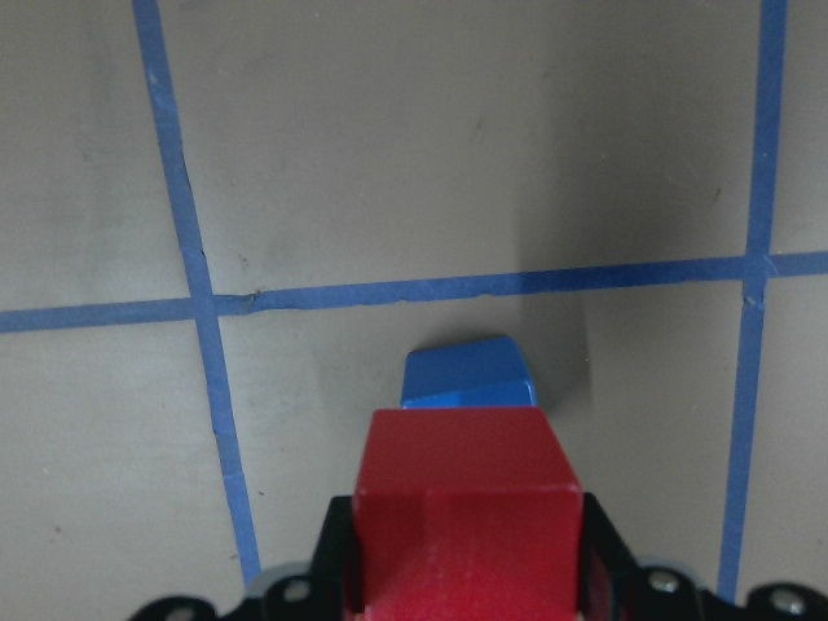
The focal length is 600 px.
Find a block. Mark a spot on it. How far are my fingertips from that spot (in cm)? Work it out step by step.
Where the fingertips would meet: at (460, 527), depth ≈ 16.0 cm
Block: at (470, 498), depth ≈ 13.4 cm
Ahead = object depth − fingertip depth = 13.4 − 16.0 = -2.6 cm
Right of the fingertips ≈ 0.0 cm
Down from the fingertips ≈ -1.6 cm
Distance = √(ahead² + right² + down²) = √((-2.6)² + 0.0² + (-1.6)²) = 3.1 cm
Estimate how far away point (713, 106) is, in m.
0.238
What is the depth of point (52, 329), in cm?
26.8
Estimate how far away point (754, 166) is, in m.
0.244
